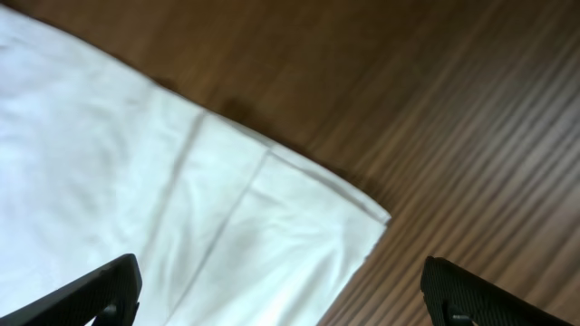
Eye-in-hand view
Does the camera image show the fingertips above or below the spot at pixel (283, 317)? above
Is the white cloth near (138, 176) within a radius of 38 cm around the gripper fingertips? yes
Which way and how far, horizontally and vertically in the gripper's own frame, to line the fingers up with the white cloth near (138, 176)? 10.7 cm to the left / 2.5 cm down
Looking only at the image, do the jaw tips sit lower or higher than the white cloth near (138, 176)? lower
